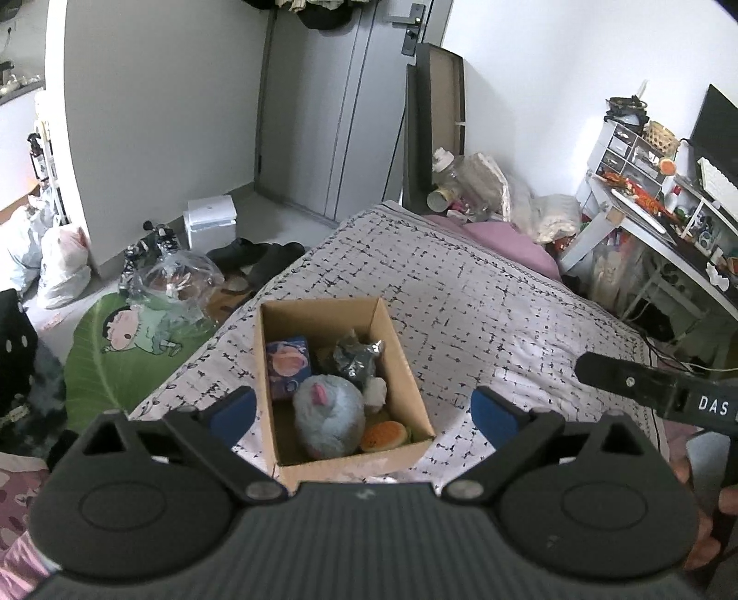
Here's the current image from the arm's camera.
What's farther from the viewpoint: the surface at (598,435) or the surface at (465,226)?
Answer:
The surface at (465,226) is further away.
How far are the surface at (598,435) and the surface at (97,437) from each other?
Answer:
approx 13.1 centimeters
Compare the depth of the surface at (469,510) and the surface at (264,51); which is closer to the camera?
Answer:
The surface at (469,510), by the look of it.
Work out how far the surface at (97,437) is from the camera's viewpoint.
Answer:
The camera is 6.5 centimeters from the surface at (97,437).
